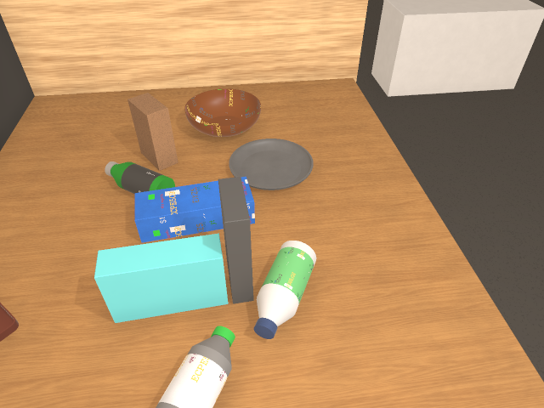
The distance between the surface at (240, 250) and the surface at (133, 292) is 6 in.
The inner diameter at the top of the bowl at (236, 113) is 7 in.
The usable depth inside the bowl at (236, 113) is 2 in.
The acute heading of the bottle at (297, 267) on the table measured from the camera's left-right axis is 69 degrees.
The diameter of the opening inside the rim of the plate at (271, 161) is 7 in.
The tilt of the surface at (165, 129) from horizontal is 90 degrees.
